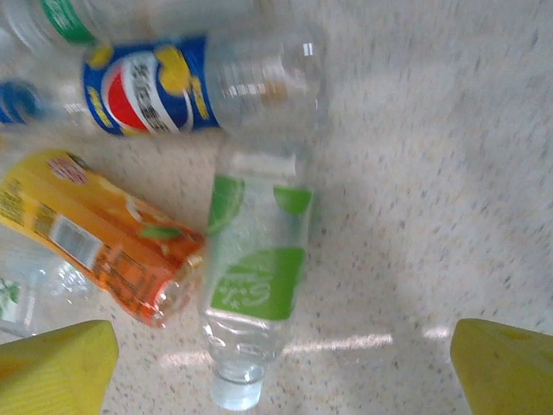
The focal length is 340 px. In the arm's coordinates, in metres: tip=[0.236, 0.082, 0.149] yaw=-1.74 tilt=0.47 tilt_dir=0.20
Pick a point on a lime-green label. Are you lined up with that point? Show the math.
Lime-green label: pixel (255, 268)
Where the gripper would land: (319, 258)
Gap right in the image: about -0.029 m
Gap up in the image: about 0.003 m
Image right, in the arm's axes = (cos(yaw), sin(yaw)) = (cos(-1.74), sin(-1.74)) = (-0.168, -0.986)
Image up, in the arm's axes = (-sin(yaw), cos(yaw)) = (0.986, -0.168)
Move = gap right * image right + gap up * image up = -0.029 * (-0.168, -0.986) + 0.003 * (0.986, -0.168) = (0.008, 0.028) m
Goal = tip + move = (0.236, 0.082) + (0.008, 0.028) = (0.244, 0.110) m
Length of the move = sqrt(0.008^2 + 0.028^2) = 0.029 m
Lined up (within 0.02 m)? 0.029 >= 0.02, so no
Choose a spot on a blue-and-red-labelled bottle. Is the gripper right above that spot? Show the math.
Blue-and-red-labelled bottle: pixel (173, 82)
Where the gripper would land: (319, 258)
Gap right in the image: about -0.072 m
Gap up in the image: about 0.101 m
Image right, in the arm's axes = (cos(yaw), sin(yaw)) = (cos(-1.74), sin(-1.74)) = (-0.168, -0.986)
Image up, in the arm's axes = (-sin(yaw), cos(yaw)) = (0.986, -0.168)
Move = gap right * image right + gap up * image up = -0.072 * (-0.168, -0.986) + 0.101 * (0.986, -0.168) = (0.112, 0.054) m
Goal = tip + move = (0.236, 0.082) + (0.112, 0.054) = (0.348, 0.136) m
Length of the move = sqrt(0.112^2 + 0.054^2) = 0.124 m
Lined up (within 0.02 m)? 0.124 >= 0.02, so no
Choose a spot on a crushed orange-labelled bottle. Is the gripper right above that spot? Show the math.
Crushed orange-labelled bottle: pixel (95, 233)
Where the gripper would land: (319, 258)
Gap right in the image: about -0.122 m
Gap up in the image: about 0.021 m
Image right, in the arm's axes = (cos(yaw), sin(yaw)) = (cos(-1.74), sin(-1.74)) = (-0.168, -0.986)
Image up, in the arm's axes = (-sin(yaw), cos(yaw)) = (0.986, -0.168)
Move = gap right * image right + gap up * image up = -0.122 * (-0.168, -0.986) + 0.021 * (0.986, -0.168) = (0.041, 0.117) m
Goal = tip + move = (0.236, 0.082) + (0.041, 0.117) = (0.277, 0.199) m
Length of the move = sqrt(0.041^2 + 0.117^2) = 0.124 m
Lined up (within 0.02 m)? 0.124 >= 0.02, so no
